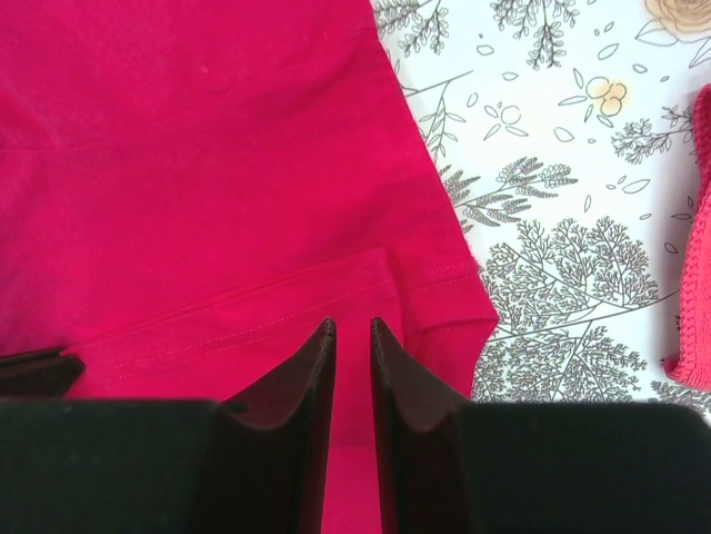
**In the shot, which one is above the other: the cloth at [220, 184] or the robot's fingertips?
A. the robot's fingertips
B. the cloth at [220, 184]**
B.

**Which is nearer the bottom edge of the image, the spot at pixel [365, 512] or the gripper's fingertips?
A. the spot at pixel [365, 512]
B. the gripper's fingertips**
A.

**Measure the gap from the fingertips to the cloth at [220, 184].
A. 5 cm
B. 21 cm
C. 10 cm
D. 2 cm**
C.

